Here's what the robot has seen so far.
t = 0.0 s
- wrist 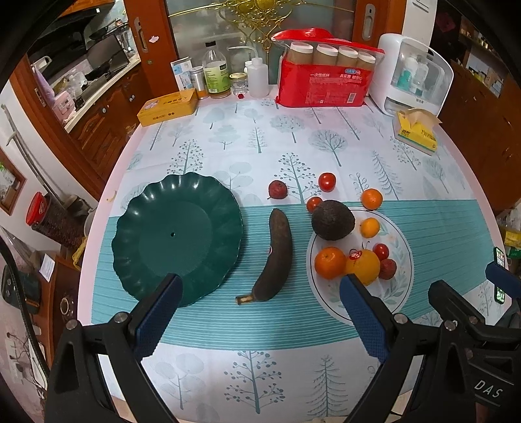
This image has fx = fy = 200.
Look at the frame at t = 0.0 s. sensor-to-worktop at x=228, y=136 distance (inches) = 17
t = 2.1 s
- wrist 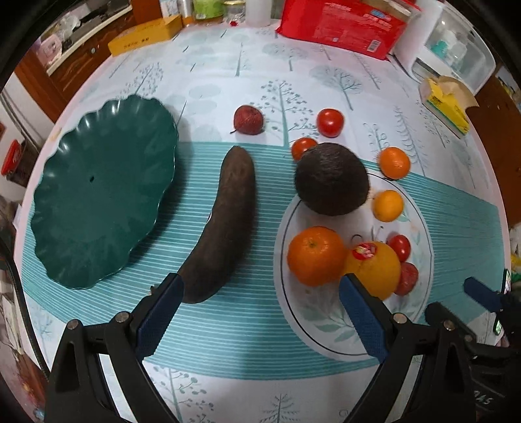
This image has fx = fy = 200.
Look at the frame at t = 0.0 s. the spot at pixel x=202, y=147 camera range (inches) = 16
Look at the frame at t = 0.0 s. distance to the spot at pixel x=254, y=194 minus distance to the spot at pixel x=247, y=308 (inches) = 4
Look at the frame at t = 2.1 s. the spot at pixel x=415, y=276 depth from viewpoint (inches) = 5
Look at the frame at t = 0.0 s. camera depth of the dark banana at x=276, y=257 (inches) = 10
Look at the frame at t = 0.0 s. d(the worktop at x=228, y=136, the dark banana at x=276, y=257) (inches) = 12
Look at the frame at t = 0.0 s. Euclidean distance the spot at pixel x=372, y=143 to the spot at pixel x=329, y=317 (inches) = 16
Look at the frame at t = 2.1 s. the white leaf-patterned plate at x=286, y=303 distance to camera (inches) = 6
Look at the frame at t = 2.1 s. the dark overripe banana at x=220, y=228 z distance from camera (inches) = 5
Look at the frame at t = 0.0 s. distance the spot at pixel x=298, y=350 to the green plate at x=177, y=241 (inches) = 10
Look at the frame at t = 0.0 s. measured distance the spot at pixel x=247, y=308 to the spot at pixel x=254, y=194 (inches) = 8
